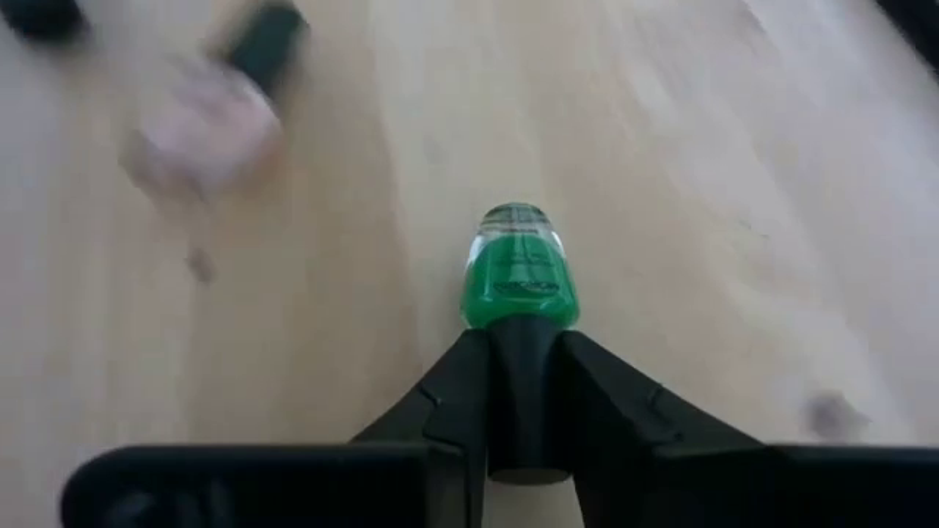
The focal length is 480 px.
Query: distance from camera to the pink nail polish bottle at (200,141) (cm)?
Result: 10.7
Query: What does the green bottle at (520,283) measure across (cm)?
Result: 2.3
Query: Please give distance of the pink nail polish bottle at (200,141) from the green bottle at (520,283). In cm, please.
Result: 7.9
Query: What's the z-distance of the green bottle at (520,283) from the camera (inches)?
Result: 4.0
